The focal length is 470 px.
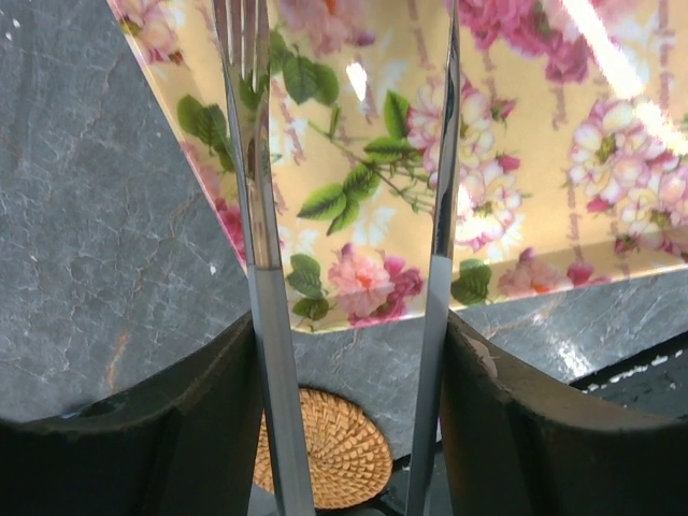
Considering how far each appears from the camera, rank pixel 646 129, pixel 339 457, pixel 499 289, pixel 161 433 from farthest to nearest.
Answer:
pixel 339 457, pixel 499 289, pixel 646 129, pixel 161 433

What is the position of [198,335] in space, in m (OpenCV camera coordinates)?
(-0.082, 0.044, 0.264)

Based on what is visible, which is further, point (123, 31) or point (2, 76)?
point (2, 76)

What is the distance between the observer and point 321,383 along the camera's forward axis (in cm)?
26.4

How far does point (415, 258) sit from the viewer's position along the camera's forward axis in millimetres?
210

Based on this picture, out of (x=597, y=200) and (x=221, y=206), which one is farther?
(x=221, y=206)

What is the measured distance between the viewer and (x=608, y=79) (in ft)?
0.523

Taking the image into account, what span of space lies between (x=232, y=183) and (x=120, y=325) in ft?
0.416

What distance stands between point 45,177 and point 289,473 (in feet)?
0.655

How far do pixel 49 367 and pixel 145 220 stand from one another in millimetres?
147

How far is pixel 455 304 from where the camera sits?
20.2 cm

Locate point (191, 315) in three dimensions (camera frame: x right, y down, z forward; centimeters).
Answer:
(-8.4, 3.2, 25.8)

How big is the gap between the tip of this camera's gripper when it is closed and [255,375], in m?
0.038

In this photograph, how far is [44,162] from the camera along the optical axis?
0.745 ft

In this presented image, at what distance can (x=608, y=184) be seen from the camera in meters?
0.177

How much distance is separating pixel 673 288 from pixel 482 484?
0.159 metres

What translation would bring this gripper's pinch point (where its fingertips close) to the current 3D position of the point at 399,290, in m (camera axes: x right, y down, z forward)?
(0.024, -0.004, 0.067)

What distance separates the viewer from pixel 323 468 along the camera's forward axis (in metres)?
0.291

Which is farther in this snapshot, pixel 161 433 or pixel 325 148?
pixel 325 148

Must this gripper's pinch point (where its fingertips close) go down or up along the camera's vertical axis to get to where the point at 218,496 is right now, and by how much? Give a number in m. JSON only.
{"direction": "down", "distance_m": 0.029}

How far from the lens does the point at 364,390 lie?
0.261 meters

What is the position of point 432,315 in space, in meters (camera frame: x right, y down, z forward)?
(0.023, 0.015, 0.118)

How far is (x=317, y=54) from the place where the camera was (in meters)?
0.174

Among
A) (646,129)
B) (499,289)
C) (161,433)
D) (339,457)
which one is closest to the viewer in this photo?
(161,433)

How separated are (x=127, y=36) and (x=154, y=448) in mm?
162

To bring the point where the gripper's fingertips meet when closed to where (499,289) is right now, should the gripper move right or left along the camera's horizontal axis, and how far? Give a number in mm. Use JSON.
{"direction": "right", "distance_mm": 64}
